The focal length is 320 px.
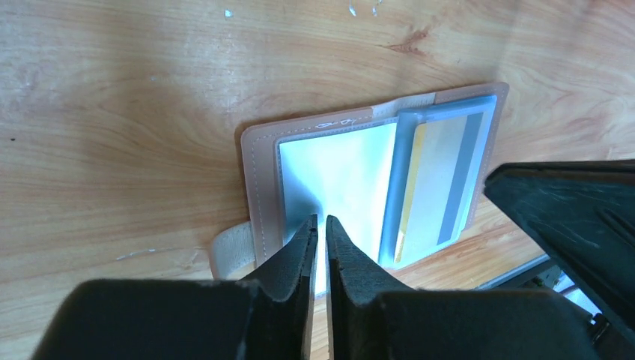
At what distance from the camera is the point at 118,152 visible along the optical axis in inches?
4.00

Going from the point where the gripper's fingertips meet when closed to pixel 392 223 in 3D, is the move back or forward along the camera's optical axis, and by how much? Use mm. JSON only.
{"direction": "forward", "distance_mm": 30}

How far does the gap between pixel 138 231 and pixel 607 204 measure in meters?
0.16

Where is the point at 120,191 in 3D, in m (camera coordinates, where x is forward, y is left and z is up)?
(0.107, 0.067, -0.003)

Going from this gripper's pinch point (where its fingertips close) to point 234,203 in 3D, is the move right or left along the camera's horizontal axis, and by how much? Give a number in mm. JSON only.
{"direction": "left", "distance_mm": 35}

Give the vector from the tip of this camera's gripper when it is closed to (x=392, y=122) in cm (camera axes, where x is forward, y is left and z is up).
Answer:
(0.5, -3.4, 4.6)

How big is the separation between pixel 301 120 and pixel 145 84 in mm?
56

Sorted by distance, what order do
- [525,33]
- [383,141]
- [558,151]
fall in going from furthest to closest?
[558,151], [525,33], [383,141]

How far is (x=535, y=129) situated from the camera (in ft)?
0.80

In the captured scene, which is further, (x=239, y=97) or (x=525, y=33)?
(x=525, y=33)

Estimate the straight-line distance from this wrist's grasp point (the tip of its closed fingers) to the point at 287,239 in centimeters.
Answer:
1.7

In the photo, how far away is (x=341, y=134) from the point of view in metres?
0.14

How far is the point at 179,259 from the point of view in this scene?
129 millimetres

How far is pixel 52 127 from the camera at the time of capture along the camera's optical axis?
90 millimetres

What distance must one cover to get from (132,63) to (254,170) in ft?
0.18

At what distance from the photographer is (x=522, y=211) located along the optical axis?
124mm

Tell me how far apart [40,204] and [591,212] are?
0.585ft

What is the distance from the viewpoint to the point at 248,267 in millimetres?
149

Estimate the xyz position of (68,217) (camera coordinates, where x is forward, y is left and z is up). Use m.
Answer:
(0.101, 0.081, -0.011)

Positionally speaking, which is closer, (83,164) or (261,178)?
(83,164)

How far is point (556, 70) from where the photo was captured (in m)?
0.23

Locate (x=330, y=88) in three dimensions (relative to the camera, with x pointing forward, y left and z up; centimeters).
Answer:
(13.3, -0.3, 3.9)

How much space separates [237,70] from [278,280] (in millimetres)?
73

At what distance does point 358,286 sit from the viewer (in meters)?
0.07

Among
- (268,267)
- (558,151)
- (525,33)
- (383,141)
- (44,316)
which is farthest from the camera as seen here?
(558,151)

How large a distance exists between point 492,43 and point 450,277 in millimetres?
183

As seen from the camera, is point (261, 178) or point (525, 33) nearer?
point (261, 178)
